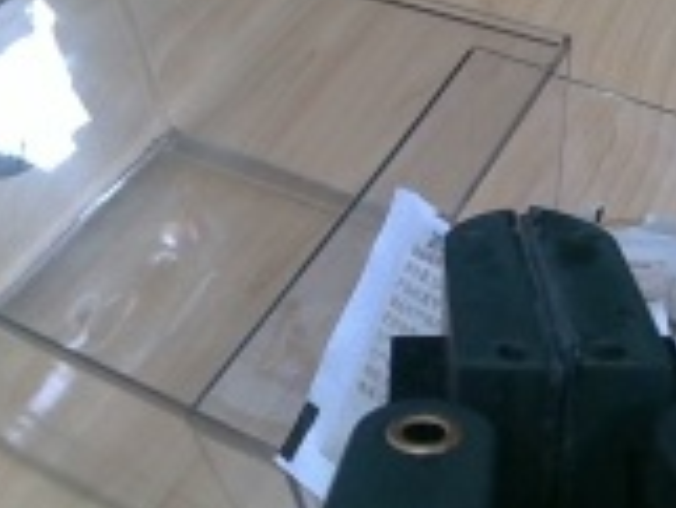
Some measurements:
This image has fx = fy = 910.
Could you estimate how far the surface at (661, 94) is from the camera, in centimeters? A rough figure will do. 40 cm
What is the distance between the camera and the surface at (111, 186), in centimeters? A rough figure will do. 40 cm
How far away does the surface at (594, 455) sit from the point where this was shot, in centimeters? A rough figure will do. 8 cm
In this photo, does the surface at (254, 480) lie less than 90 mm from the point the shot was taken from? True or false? false
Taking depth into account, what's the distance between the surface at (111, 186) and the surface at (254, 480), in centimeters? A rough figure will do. 22 cm
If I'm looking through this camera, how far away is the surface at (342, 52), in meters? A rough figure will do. 0.31 m
